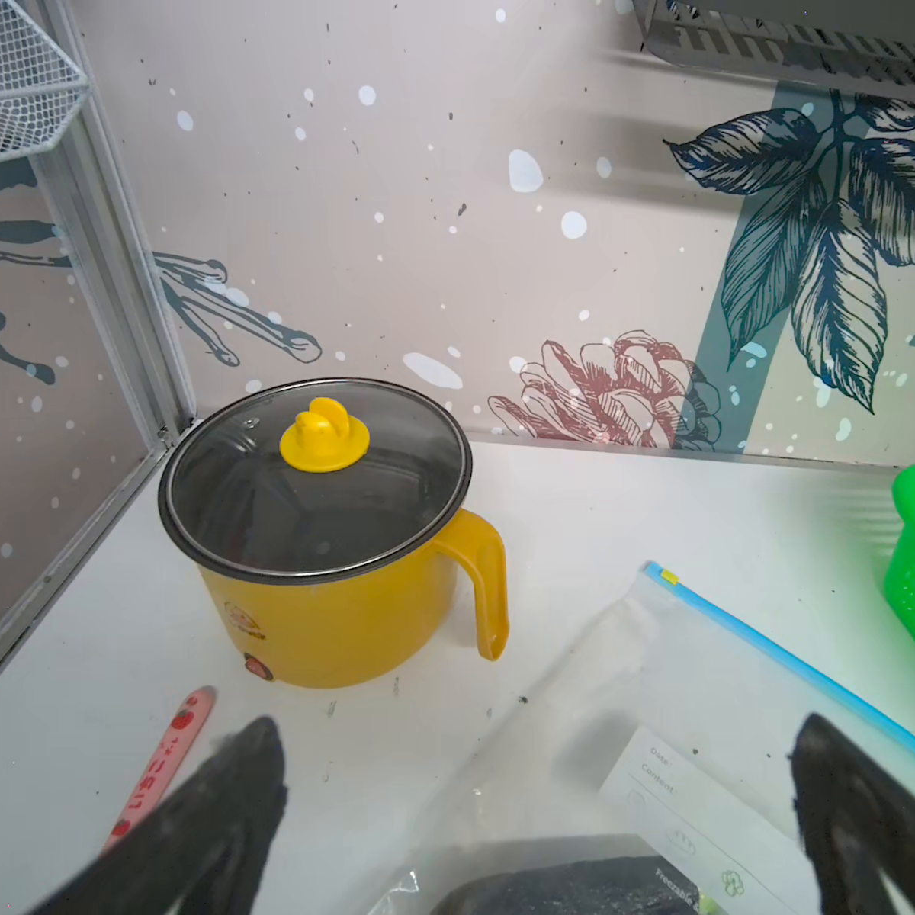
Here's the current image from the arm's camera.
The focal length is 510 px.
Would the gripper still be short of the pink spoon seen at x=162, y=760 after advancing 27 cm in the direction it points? no
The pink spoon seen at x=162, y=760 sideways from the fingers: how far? left: 203 mm
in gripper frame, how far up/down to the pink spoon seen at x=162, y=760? down: 182 mm
